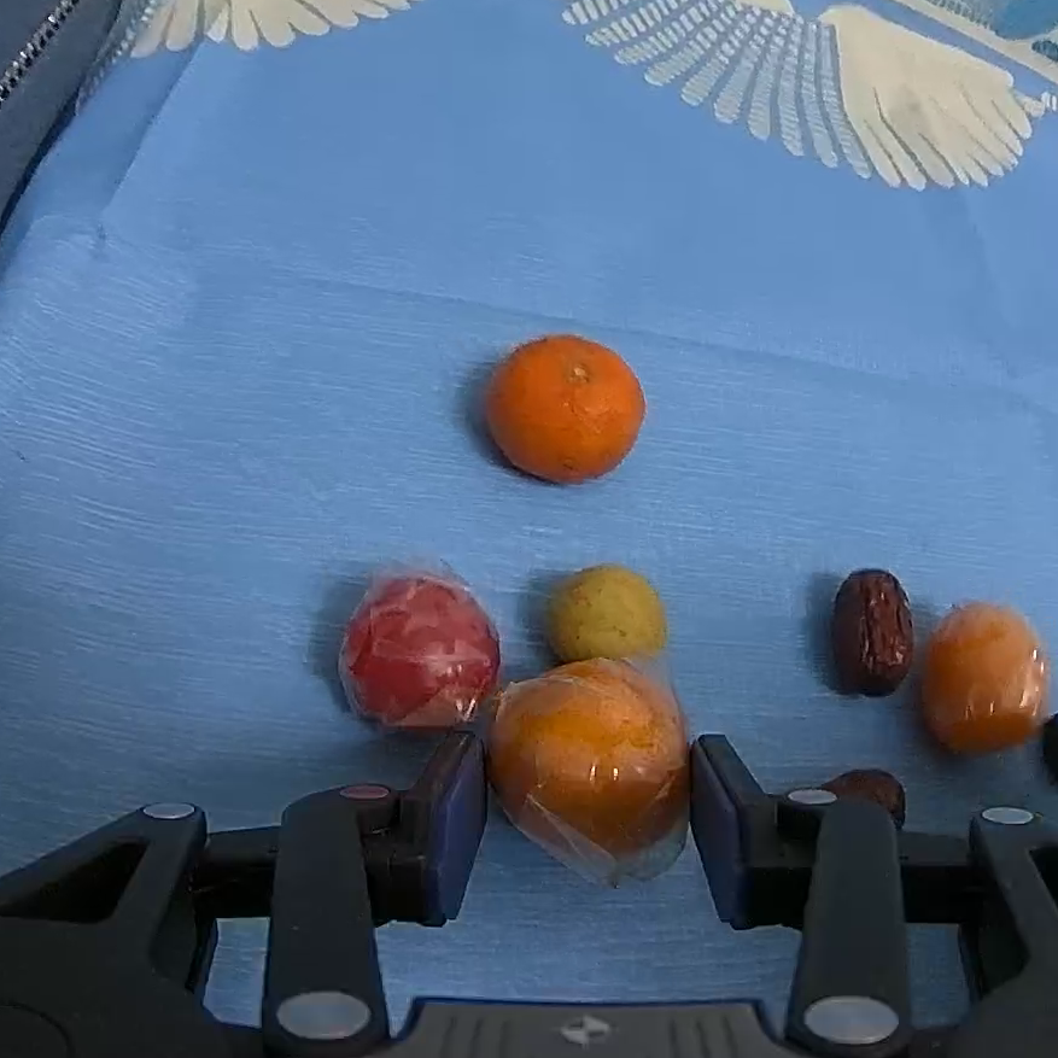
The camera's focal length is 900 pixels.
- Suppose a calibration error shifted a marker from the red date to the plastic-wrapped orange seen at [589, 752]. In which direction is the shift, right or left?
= left
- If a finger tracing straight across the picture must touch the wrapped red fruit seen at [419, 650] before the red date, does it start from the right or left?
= left
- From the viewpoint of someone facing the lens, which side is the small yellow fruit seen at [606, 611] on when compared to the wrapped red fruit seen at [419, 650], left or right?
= left
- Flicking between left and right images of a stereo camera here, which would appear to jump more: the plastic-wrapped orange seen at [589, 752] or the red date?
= the plastic-wrapped orange
